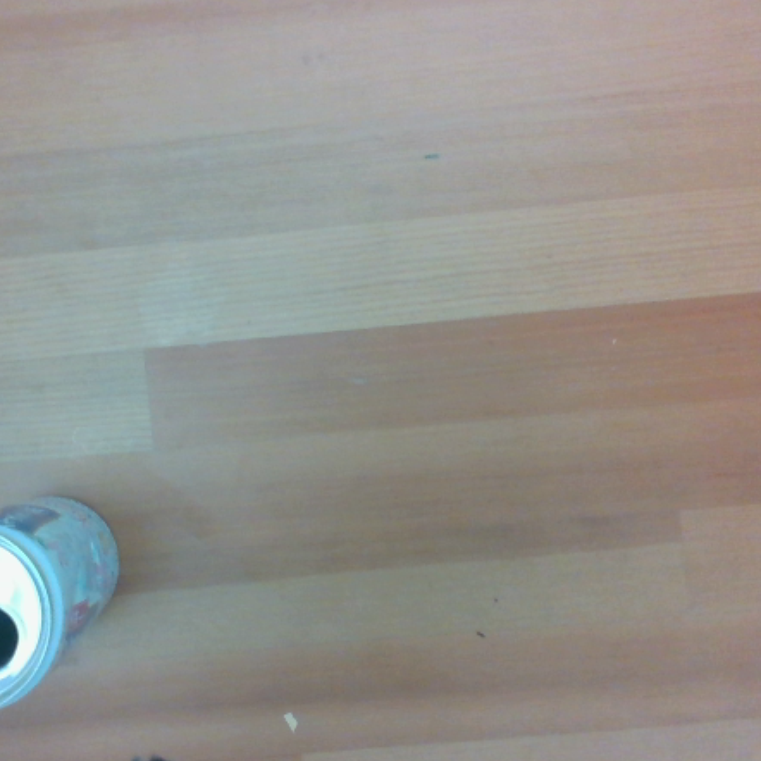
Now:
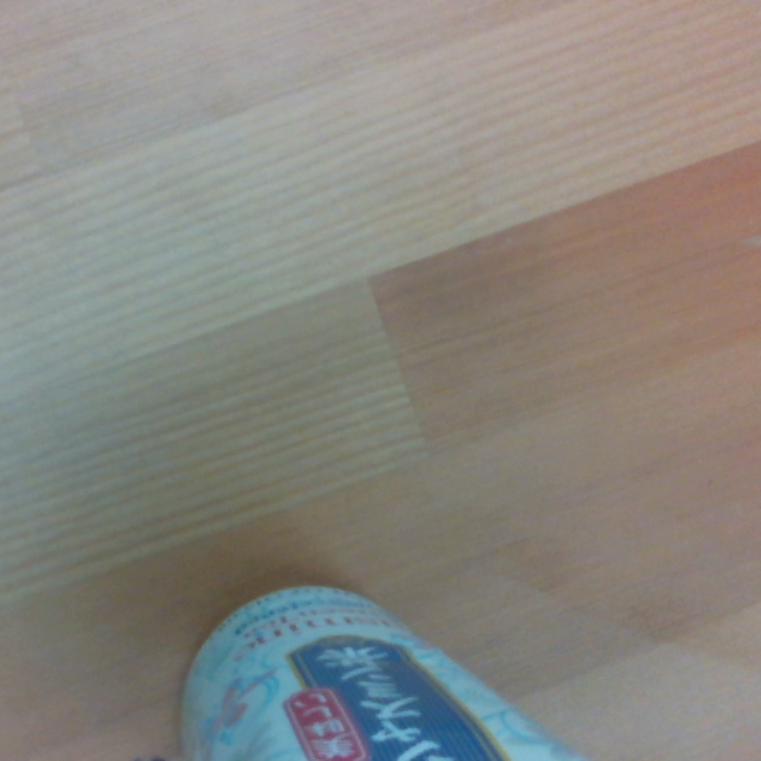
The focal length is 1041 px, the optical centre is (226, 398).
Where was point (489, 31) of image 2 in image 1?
[239, 236]
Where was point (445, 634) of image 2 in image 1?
[136, 545]
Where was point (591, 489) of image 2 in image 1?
[234, 489]
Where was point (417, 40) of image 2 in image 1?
[200, 232]
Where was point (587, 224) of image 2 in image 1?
[267, 349]
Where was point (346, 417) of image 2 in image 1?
[114, 418]
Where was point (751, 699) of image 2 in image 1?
[294, 626]
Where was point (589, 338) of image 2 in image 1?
[253, 409]
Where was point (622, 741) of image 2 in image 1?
[216, 628]
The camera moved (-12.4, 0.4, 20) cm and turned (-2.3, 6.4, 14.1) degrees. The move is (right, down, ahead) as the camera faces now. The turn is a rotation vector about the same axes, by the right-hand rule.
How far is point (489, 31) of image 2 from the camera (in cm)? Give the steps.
In image 1: (239, 236)
Lens distortion: small
With the camera's turn undone = (239, 236) rotated by (2.3, -6.4, -14.1) degrees = (77, 208)
Parallax in x = 77 - 489 = -412 px
Pixels from centre = 77 - 226 = -149 px
Depth = (focal length * move right - pixels from centre * move ahead) / parallax = (1041 * (-12.4) - (-149) * 20) / (-412) = (-12908.4 - (-2980)) / (-412) = -9928.4 / (-412) = 24.1 cm
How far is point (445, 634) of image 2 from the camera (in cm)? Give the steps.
In image 1: (136, 545)
Lens distortion: small
With the camera's turn undone = (136, 545) rotated by (2.3, -6.4, -14.1) degrees = (53, 537)
Parallax in x = 53 - 445 = -392 px
Pixels from centre = 53 - 226 = -173 px
Depth = (focal length * move right - pixels from centre * move ahead) / parallax = (1041 * (-12.4) - (-173) * 20) / (-392) = (-12908.4 - (-3460)) / (-392) = -9448.4 / (-392) = 24.1 cm
